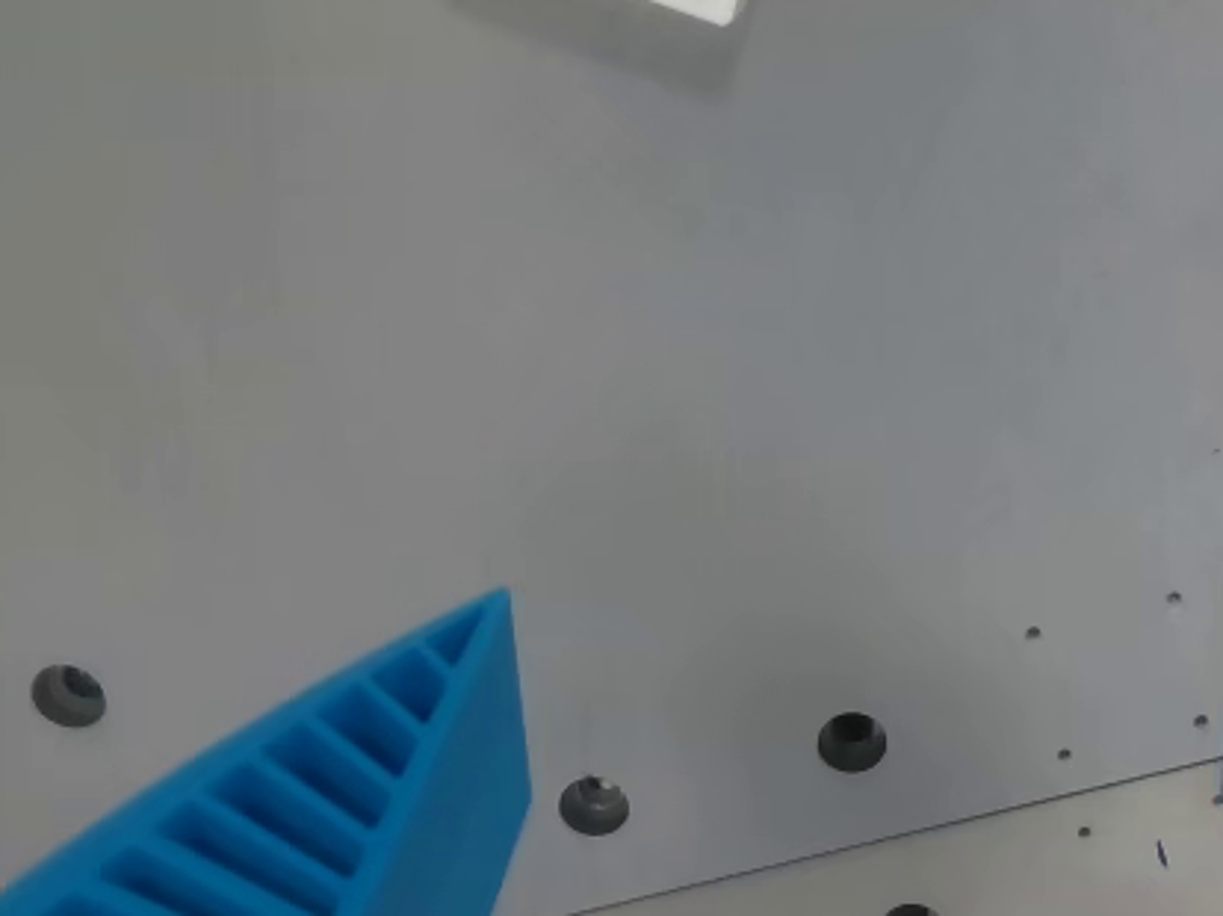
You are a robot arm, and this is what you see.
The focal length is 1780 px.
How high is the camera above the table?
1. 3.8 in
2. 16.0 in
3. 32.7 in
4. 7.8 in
2

